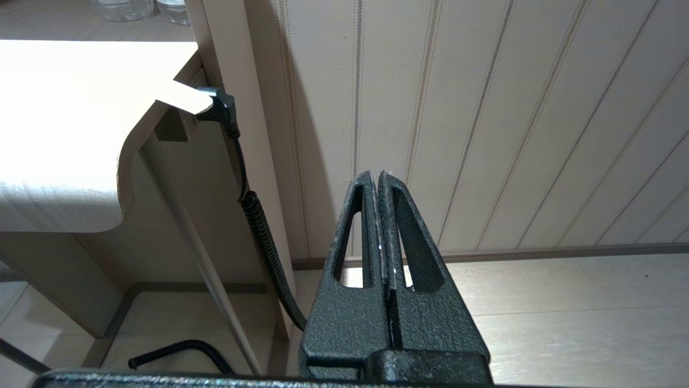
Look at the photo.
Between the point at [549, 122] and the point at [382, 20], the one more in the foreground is the point at [382, 20].
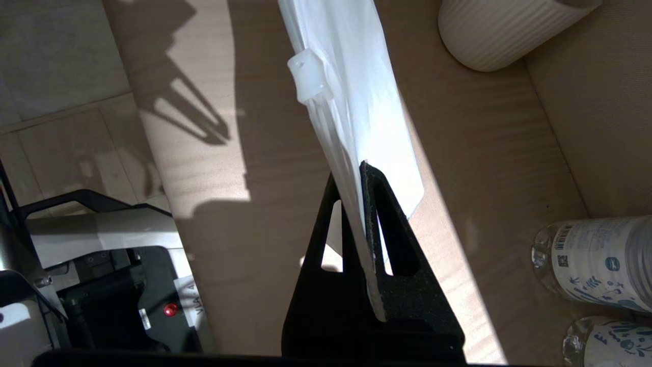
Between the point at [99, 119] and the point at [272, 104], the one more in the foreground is the point at [272, 104].
